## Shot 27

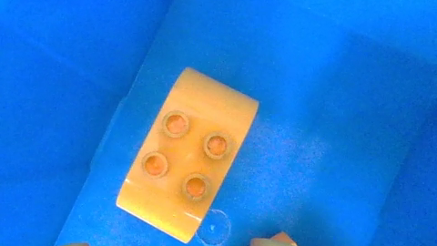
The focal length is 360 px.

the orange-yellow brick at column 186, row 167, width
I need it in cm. 3.1 cm
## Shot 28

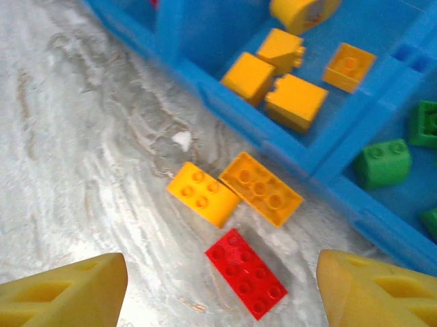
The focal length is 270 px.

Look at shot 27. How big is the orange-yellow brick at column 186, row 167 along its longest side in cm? 5.9 cm
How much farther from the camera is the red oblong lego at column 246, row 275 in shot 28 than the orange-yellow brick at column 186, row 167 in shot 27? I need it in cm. 7.7 cm
